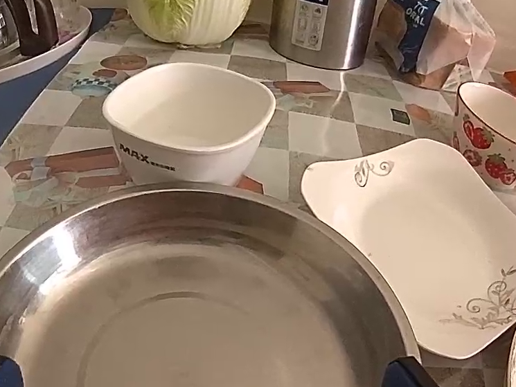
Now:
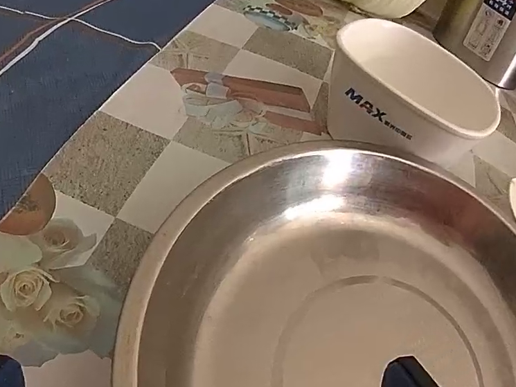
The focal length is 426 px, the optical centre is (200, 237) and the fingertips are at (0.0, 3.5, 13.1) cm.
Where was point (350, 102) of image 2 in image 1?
[125, 154]
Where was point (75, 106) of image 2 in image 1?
out of view
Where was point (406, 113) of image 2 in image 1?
[161, 151]
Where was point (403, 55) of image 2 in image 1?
[179, 94]
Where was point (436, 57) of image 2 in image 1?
[217, 80]
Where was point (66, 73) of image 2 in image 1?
out of view
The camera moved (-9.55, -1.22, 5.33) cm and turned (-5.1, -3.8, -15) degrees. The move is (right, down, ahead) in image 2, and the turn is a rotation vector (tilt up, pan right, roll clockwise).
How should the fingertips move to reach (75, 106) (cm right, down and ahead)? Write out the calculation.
Same point in image 1: out of view, so can't triangulate
Estimated depth ≈ 23.8 cm
Right of the camera ≈ -7.5 cm
Down from the camera ≈ -7.8 cm
From the fingertips = (right, down, depth) − fingertips = (-7.5, -7.8, 23.8) − (0.0, 3.5, 13.1) = (-7.5, -11.3, 10.7) cm
Is that point where the fingertips would close? no
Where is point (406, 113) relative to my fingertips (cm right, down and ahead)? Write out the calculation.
Same point in image 1: (161, 151)
Lens distortion: too large to triangulate
Estimated depth ≈ 19.1 cm
Right of the camera ≈ 10.5 cm
Down from the camera ≈ -6.3 cm
From the fingertips = (right, down, depth) − fingertips = (10.5, -6.3, 19.1) − (0.0, 3.5, 13.1) = (10.5, -9.8, 6.0) cm
Is that point where the fingertips would close? no
